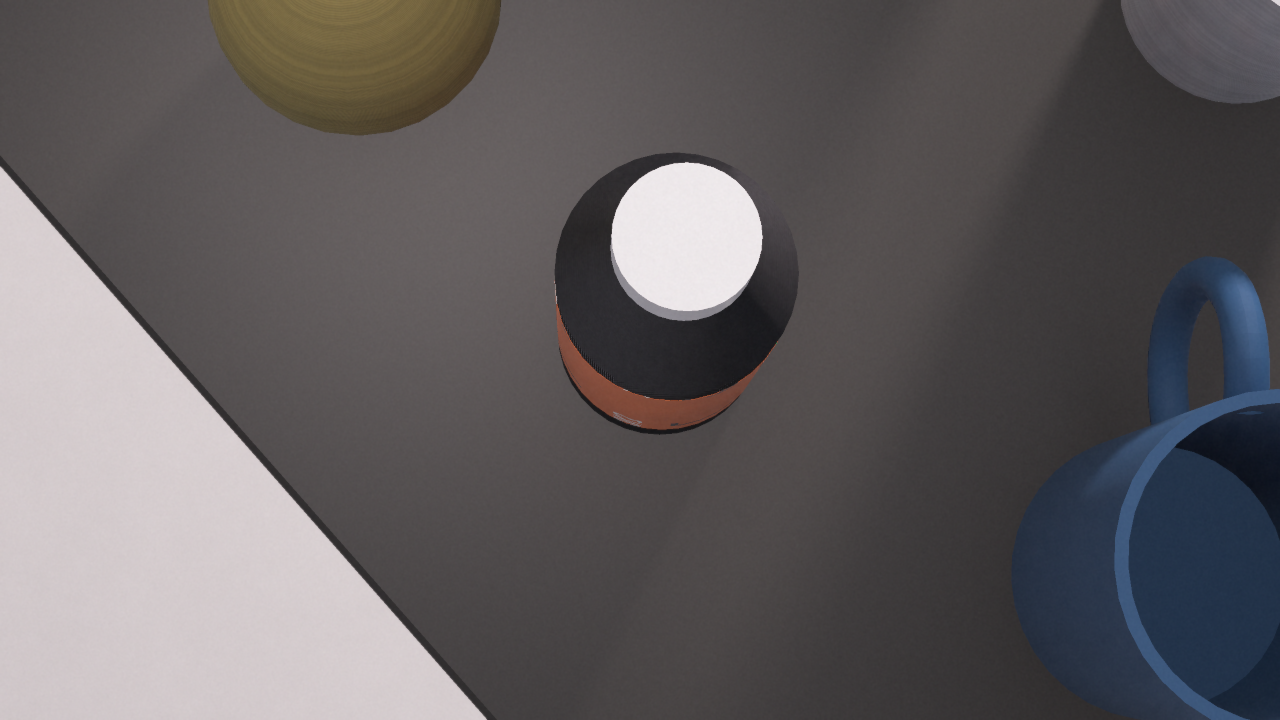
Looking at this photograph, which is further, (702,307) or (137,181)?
(137,181)

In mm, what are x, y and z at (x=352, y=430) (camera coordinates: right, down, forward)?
(-75, 18, 547)

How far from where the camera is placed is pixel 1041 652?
537 millimetres

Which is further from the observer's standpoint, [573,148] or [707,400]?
[573,148]

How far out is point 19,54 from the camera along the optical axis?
0.558 meters

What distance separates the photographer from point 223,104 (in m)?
0.557

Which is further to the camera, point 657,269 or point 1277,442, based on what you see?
point 1277,442

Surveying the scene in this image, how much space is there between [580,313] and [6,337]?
3.510ft

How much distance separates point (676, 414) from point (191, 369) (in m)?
0.135

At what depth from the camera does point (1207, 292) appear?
0.479 m

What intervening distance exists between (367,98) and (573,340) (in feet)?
0.289

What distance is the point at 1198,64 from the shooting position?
536 millimetres

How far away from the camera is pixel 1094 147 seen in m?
0.563

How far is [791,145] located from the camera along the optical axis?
0.561 meters

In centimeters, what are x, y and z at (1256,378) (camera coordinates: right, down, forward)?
(13.6, 0.4, 46.4)

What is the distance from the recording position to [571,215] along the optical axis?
459mm

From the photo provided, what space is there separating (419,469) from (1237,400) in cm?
21.0
